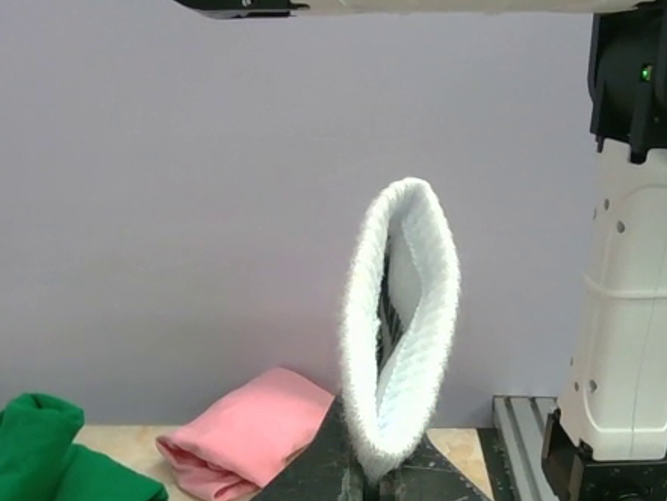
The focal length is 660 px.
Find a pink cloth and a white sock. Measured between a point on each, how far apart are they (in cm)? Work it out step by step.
Pink cloth: pixel (227, 453), depth ≈ 61.4 cm
White sock: pixel (387, 395), depth ≈ 10.8 cm
Difference across the image ≈ 17.9 cm
Depth difference = 61.4 − 10.8 = 50.6 cm
Total distance = √(difference across the image² + depth difference²) = √(17.9² + 50.6²) = 53.7 cm
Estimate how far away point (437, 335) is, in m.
0.116
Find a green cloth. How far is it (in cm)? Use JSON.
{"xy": [17, 472], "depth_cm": 52.3}
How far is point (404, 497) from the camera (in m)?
0.086
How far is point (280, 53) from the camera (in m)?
0.665
